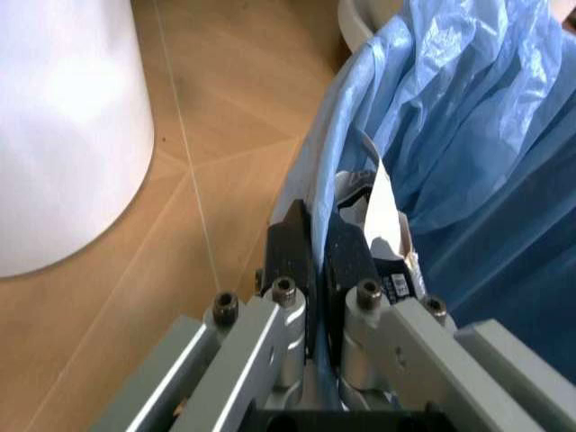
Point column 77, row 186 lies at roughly 13.3in from the camera.
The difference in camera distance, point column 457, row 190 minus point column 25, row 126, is -2.2in.
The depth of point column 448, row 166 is 7.7in.
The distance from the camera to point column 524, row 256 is 8.1in.
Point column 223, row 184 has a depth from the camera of 19.1in.
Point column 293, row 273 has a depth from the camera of 3.8in.
